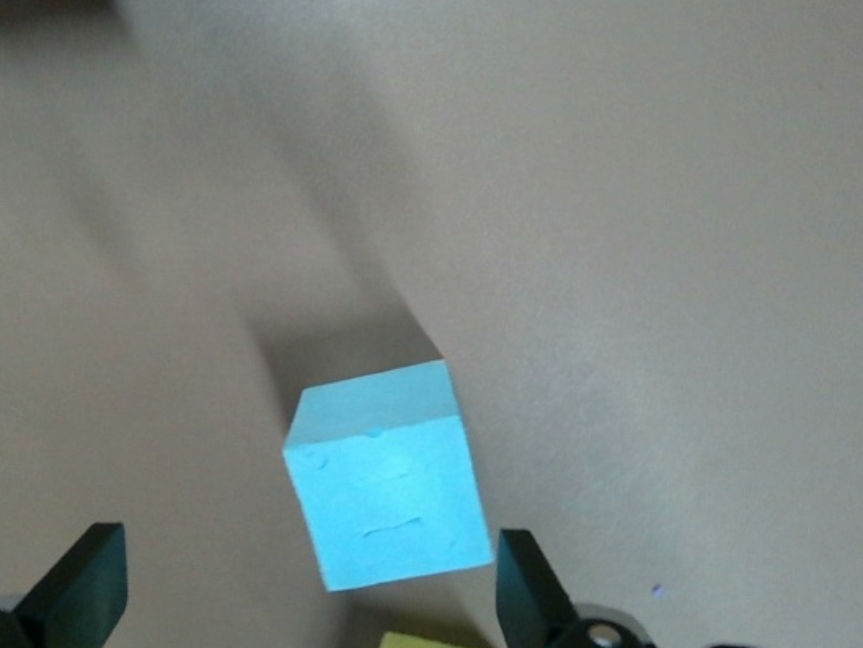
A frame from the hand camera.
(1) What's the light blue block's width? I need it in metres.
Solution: around 0.062 metres
